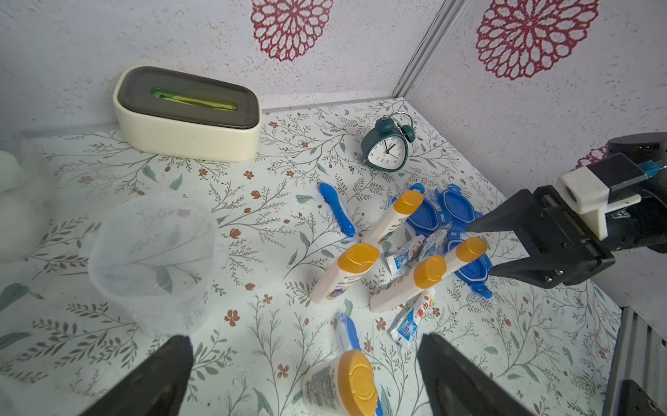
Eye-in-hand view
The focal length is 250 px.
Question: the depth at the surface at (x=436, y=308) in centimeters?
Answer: 38.8

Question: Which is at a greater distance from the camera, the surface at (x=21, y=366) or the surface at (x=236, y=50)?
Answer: surface at (x=236, y=50)

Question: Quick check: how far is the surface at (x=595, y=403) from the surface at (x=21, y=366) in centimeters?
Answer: 71.0

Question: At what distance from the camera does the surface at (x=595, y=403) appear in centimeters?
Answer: 40.6

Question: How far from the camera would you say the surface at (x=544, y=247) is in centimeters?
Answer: 31.6

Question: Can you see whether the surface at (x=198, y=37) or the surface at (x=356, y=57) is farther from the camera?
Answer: surface at (x=356, y=57)

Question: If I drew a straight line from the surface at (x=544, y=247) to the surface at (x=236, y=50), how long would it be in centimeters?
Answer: 52.0

